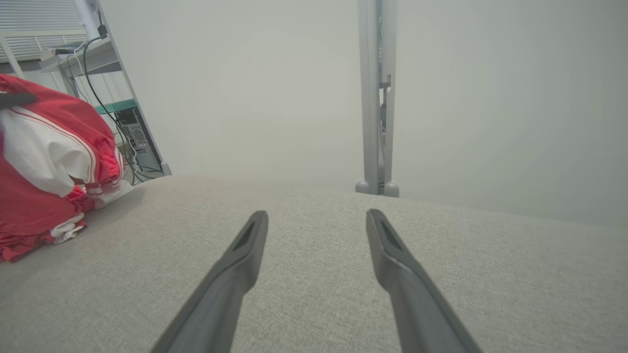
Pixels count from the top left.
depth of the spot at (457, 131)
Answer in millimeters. The depth is 509 millimeters.
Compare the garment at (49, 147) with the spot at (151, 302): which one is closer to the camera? The spot at (151, 302).
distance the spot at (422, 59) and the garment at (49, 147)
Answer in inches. I get 24.8 inches.
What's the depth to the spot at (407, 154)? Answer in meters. Somewhere near 0.587 meters.
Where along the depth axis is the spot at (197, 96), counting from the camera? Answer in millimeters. It's 818 millimeters away.
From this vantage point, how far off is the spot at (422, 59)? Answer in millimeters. The spot at (422, 59) sits about 482 millimeters away.
